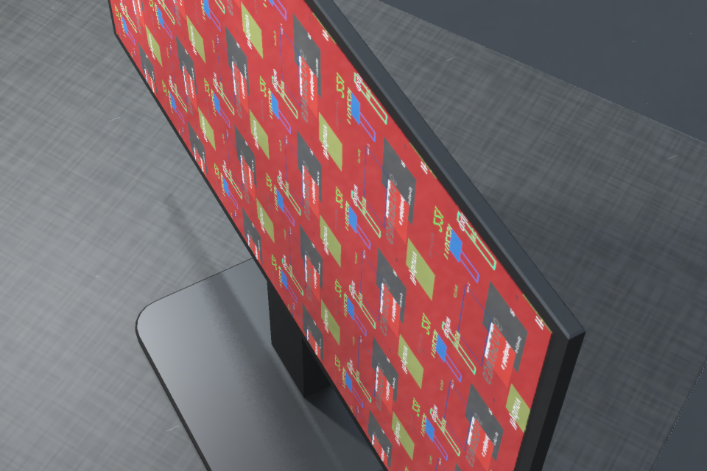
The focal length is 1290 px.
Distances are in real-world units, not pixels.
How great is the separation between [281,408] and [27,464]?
0.641 ft

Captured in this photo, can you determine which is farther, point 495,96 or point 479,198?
point 495,96

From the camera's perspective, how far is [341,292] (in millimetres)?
743

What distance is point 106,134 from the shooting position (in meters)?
1.156

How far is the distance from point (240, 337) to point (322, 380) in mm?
82

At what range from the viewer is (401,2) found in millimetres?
2234

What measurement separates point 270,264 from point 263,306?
0.176 metres

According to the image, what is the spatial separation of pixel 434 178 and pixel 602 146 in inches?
25.39

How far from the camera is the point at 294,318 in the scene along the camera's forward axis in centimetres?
87.1

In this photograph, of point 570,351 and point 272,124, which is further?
point 272,124

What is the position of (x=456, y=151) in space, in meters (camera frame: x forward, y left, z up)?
(1.151, -0.092, 0.075)

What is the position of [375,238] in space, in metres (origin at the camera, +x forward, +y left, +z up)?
(0.645, -0.011, -0.001)

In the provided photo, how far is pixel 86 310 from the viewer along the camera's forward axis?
105.0cm

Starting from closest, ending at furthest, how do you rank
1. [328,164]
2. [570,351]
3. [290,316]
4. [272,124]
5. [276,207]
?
[570,351], [328,164], [272,124], [276,207], [290,316]

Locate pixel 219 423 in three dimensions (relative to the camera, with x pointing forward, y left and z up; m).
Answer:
(0.983, 0.102, -0.143)

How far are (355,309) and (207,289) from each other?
1.125ft

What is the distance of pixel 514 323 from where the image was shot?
1.733ft

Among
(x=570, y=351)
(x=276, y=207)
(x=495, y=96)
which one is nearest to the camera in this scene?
(x=570, y=351)

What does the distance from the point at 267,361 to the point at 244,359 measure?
19 millimetres

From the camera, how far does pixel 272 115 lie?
721 millimetres

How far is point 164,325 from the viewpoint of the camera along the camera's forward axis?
103.1 cm

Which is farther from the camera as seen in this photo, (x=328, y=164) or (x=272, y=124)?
(x=272, y=124)

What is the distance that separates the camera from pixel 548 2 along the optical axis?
88.17 inches
